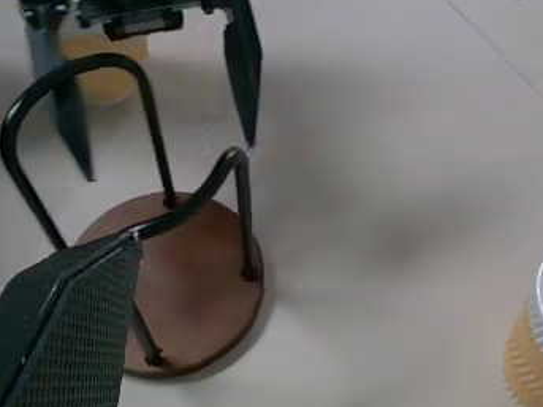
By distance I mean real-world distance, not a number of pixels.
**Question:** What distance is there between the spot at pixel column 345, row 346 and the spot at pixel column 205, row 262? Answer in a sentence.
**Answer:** I get 8.6 cm.

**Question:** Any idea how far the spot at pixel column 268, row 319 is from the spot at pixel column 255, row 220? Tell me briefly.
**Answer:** About 5.8 cm, straight-line.

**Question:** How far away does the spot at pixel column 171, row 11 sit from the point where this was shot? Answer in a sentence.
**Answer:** The camera is 27.7 cm from the spot at pixel column 171, row 11.

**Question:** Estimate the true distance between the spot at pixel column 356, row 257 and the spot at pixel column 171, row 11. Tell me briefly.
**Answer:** Around 16.1 cm, point to point.

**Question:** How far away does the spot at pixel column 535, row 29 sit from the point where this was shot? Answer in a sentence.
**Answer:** Its depth is about 44.4 cm.

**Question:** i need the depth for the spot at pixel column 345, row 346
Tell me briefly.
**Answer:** 31.9 cm, roughly.

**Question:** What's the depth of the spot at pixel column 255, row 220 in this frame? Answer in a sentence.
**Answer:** The depth is 35.6 cm.

